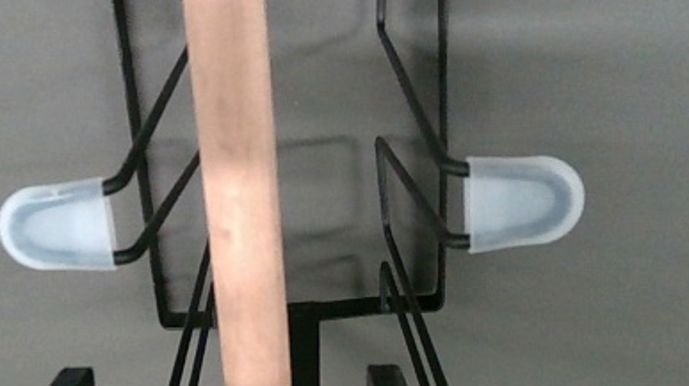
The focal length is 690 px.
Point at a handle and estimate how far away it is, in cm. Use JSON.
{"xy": [241, 180], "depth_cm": 11.8}
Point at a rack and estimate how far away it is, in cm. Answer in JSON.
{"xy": [403, 54], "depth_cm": 29.1}
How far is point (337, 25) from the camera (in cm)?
28.8
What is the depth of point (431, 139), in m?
0.301
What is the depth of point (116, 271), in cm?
33.0
